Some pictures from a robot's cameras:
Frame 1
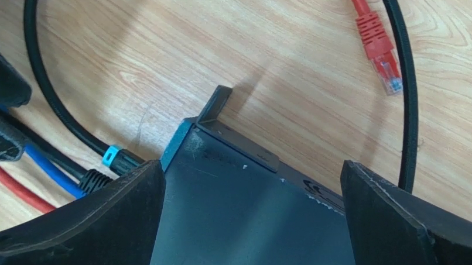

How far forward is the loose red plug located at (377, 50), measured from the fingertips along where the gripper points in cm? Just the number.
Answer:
6.8
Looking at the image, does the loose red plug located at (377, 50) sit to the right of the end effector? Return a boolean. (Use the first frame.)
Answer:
True
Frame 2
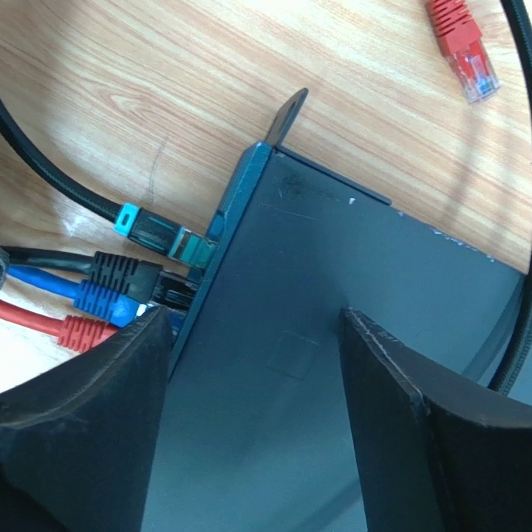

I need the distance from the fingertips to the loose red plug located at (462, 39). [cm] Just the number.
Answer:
13.2
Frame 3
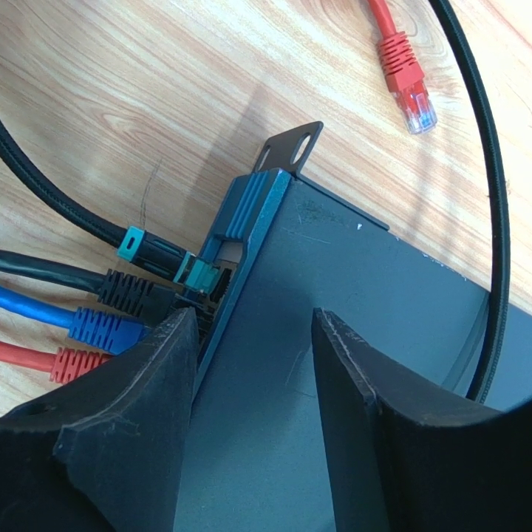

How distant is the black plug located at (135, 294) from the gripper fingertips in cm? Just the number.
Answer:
3.8
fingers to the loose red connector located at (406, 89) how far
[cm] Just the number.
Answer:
12.4
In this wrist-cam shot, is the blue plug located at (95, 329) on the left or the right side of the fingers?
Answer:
left
